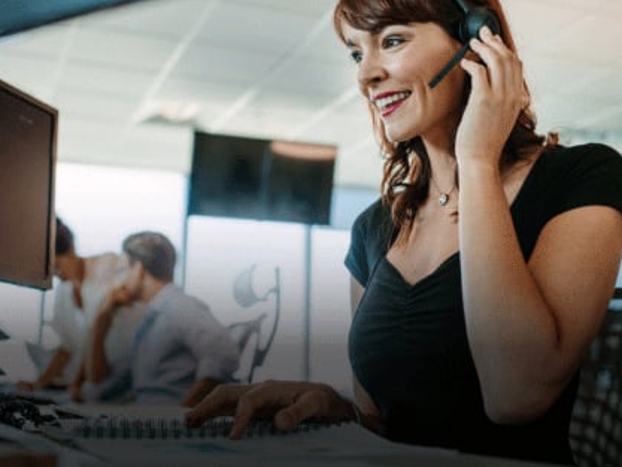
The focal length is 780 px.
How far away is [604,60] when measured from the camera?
3814 millimetres

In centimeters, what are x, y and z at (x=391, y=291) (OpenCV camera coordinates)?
(8, 6, 81)

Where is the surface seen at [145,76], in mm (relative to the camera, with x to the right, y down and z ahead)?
(-891, -846, 4272)

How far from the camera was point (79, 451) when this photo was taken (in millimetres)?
375

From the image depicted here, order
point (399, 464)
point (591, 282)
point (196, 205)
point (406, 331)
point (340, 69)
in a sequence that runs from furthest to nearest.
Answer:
point (340, 69) → point (196, 205) → point (406, 331) → point (591, 282) → point (399, 464)

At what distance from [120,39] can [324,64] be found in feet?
3.32

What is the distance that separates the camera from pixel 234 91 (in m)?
4.50

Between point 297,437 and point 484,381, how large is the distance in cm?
21

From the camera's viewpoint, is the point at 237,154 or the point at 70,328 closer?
the point at 70,328

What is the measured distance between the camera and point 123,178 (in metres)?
6.53

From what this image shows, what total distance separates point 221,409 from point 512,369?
0.76ft

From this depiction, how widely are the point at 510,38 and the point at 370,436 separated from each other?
522 millimetres

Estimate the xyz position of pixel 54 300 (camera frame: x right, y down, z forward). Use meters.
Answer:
(-0.54, 0.14, 1.69)

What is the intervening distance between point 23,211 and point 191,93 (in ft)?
11.8

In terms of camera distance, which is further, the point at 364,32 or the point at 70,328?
the point at 70,328

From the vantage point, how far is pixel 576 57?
12.4ft

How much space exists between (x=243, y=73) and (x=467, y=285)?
375 centimetres

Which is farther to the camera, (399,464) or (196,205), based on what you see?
(196,205)

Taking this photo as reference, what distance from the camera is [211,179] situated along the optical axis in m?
2.92

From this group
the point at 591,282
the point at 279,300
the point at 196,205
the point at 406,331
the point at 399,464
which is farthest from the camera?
the point at 196,205

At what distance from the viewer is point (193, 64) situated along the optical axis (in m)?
4.12

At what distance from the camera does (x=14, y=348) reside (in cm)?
102

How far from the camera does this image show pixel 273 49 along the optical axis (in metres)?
3.89
